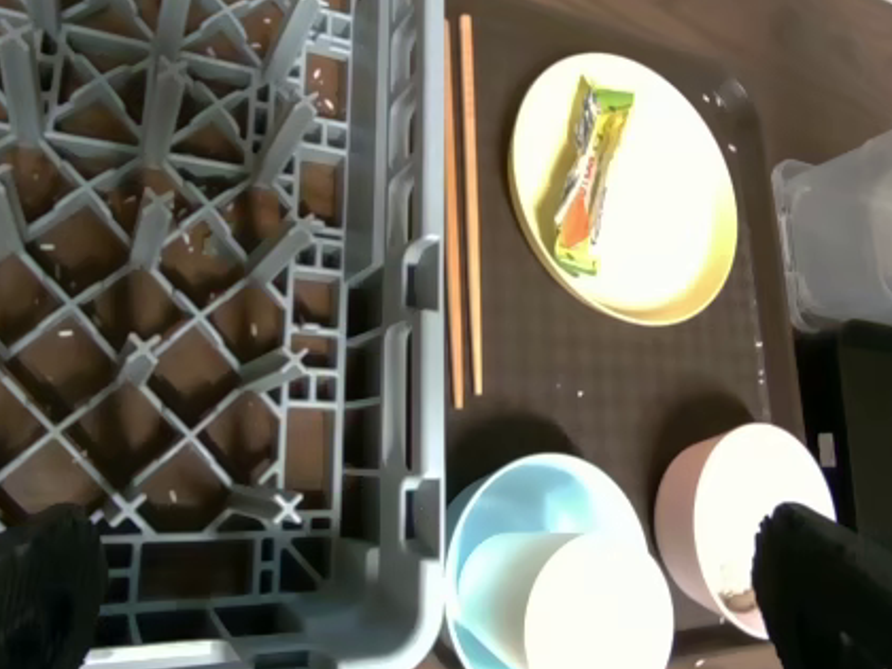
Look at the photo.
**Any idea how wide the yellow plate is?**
18.3 centimetres

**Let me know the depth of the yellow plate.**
47.4 centimetres

